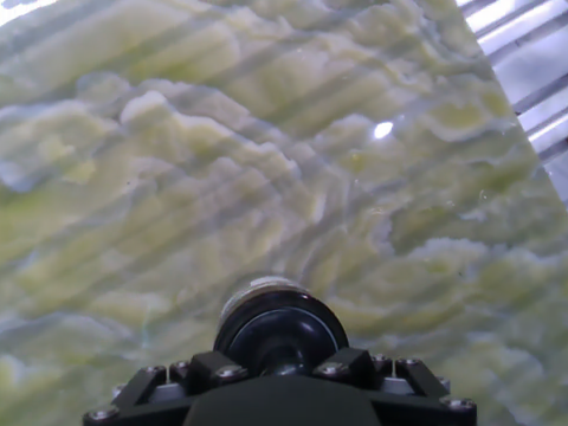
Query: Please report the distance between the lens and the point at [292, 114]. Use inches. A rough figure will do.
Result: 14 inches
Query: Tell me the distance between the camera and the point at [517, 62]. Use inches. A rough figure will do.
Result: 15 inches
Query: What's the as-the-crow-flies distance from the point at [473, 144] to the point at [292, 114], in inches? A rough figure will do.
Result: 5 inches
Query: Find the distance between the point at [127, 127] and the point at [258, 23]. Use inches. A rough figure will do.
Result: 4 inches
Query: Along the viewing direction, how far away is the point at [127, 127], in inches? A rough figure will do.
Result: 14 inches
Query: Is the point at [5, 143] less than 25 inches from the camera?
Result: yes
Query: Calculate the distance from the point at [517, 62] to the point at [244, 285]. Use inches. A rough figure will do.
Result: 10 inches
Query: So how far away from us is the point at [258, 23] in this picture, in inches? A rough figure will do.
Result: 14 inches
